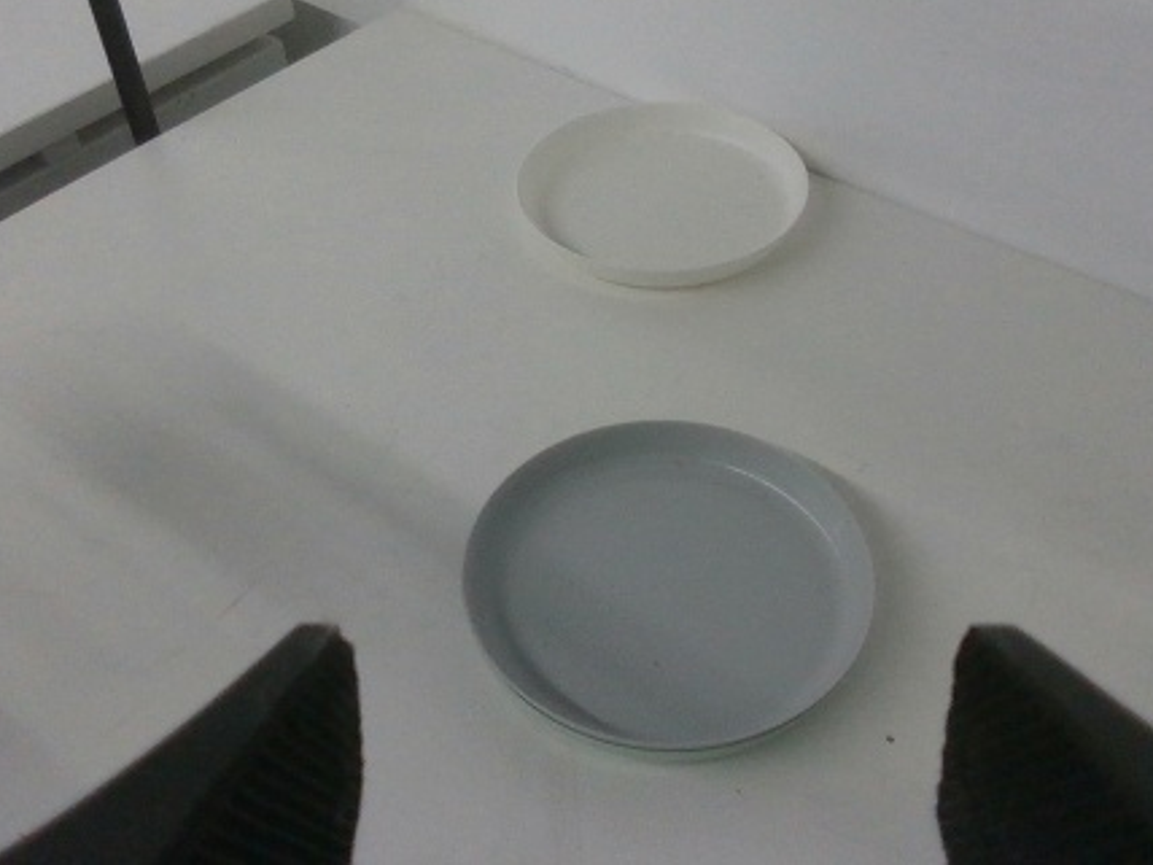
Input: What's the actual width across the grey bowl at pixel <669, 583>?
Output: 18.3cm
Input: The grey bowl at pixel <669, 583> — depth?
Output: 56.0cm
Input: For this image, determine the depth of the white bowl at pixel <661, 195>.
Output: 76.7cm
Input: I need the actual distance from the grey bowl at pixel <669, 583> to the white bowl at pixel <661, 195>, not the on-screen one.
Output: 29.6cm
